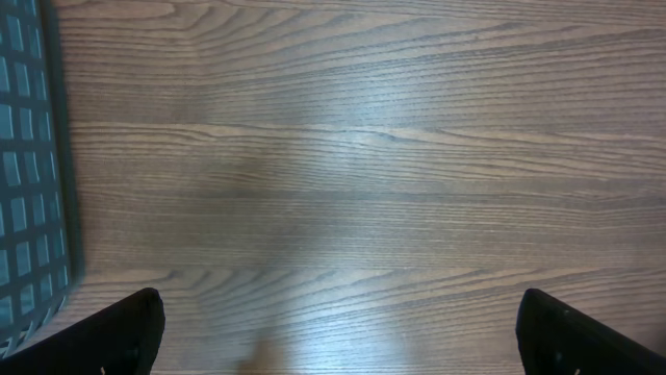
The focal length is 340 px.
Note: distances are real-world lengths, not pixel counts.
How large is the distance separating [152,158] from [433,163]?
310mm

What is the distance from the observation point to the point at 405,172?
38.3 cm

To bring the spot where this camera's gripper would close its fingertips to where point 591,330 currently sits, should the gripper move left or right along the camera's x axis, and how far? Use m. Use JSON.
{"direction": "right", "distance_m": 0.054}

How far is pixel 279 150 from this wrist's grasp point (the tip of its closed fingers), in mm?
292

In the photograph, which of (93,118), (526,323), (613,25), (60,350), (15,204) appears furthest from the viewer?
(613,25)

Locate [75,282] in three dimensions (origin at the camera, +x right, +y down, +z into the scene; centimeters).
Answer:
(-28.7, 10.5, 37.2)

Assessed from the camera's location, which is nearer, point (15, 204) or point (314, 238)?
point (15, 204)

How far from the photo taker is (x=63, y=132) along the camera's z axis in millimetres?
350

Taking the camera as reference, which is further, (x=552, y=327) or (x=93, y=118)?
(x=93, y=118)

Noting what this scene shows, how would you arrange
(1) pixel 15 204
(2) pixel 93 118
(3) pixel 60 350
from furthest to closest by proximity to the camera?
(2) pixel 93 118 → (1) pixel 15 204 → (3) pixel 60 350

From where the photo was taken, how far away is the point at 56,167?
317 mm

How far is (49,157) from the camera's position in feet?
1.001

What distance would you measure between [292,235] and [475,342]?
0.260 m

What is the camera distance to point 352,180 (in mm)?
380

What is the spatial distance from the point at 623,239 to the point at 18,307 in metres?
0.624

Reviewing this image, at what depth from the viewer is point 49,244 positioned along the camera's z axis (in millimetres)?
302

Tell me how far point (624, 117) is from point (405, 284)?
325 mm

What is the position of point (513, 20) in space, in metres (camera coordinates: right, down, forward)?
(0.200, -0.187, 0.372)

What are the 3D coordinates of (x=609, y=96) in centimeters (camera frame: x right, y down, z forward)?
(32.1, -10.7, 38.9)

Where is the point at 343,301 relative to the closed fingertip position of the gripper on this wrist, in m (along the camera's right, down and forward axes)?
(0.013, 0.099, 0.301)

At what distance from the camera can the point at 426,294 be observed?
40.2cm

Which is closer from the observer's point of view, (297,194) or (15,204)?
(15,204)

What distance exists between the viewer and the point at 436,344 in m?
0.410

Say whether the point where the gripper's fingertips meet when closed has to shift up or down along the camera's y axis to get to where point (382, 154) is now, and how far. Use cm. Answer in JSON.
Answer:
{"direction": "up", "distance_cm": 7.2}

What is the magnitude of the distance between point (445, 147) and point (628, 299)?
308mm

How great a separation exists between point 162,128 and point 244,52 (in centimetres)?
11.9

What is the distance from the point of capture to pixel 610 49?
1.256ft
